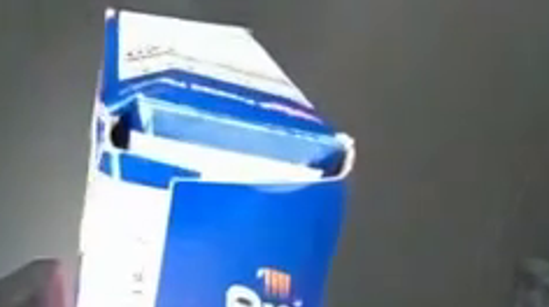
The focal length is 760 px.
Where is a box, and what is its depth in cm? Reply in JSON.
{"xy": [219, 168], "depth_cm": 11.2}
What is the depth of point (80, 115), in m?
0.233
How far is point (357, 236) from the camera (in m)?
0.259
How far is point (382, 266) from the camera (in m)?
0.265
